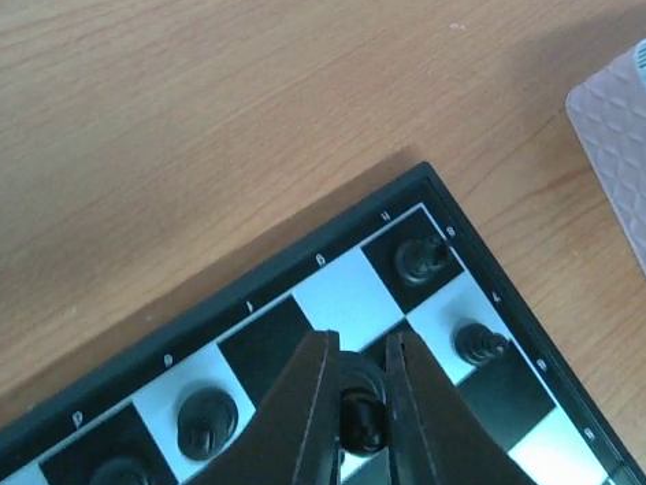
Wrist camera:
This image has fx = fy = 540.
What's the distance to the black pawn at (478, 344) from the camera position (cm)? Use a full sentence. The distance between the lens and the black pawn at (478, 344) is 20.2 cm.
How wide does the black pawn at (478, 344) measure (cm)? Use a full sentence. The breadth of the black pawn at (478, 344) is about 1.9 cm.
